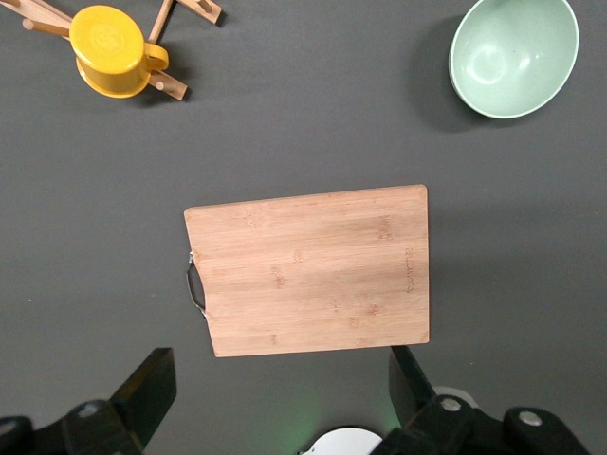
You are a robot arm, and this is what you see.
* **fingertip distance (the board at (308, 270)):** 0.360 m
